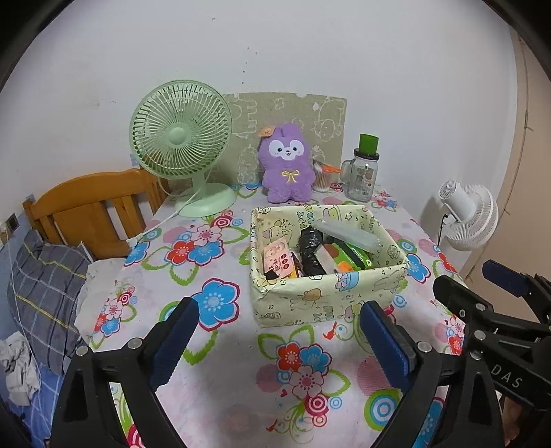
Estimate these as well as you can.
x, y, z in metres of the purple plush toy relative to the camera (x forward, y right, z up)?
(0.505, 0.016, 0.218)

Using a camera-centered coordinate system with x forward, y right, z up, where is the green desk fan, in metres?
(0.320, -0.179, 0.211)

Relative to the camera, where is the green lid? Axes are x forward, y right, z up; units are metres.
(0.470, 0.234, 0.255)

